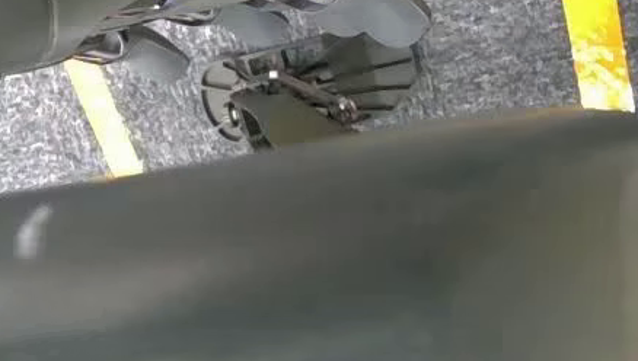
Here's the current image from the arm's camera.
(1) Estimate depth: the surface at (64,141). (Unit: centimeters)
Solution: It's 81.0 cm away.
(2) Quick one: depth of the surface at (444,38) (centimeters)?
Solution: It's 69.6 cm away.
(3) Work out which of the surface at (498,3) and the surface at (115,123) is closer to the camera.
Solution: Going with the surface at (498,3).
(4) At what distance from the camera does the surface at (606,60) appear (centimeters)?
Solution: Around 67.2 cm.
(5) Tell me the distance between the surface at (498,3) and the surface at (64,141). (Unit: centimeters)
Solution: 55.7 cm
